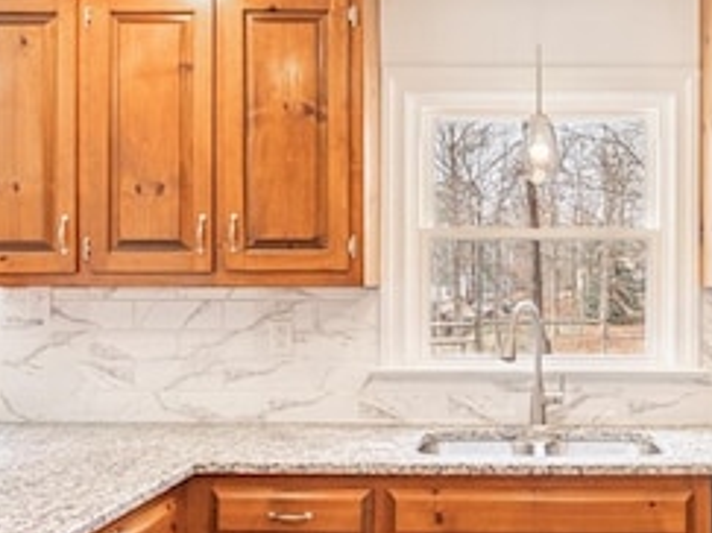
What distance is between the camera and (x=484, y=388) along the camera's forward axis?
3.28 m

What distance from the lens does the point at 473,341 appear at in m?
3.37

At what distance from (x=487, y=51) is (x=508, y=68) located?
0.09 m

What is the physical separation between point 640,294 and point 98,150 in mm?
1805

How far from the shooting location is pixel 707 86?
3055mm

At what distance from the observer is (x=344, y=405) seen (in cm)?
336

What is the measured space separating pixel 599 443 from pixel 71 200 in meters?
1.79

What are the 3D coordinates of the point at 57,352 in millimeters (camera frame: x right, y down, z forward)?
(-979, 297, 3526)

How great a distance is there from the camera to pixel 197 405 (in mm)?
3425

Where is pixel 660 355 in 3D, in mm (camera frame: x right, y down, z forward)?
(1055, 310, 3224)

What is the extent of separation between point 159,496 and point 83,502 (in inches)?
12.4

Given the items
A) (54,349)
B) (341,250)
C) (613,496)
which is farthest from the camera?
(54,349)

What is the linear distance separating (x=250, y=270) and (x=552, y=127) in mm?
1063

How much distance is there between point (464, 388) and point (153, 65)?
1.41 m

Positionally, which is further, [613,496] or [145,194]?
[145,194]

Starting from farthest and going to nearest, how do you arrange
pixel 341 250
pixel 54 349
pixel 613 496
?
pixel 54 349, pixel 341 250, pixel 613 496

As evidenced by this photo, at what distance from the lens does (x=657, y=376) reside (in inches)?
125

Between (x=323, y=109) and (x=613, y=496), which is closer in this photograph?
(x=613, y=496)

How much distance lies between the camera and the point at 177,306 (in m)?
3.46

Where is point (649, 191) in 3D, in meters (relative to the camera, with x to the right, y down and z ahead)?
(1.02, -0.26, 3.27)

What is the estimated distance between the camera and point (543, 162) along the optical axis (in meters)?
2.94

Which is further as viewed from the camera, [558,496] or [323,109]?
[323,109]

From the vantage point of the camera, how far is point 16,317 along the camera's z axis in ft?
11.7
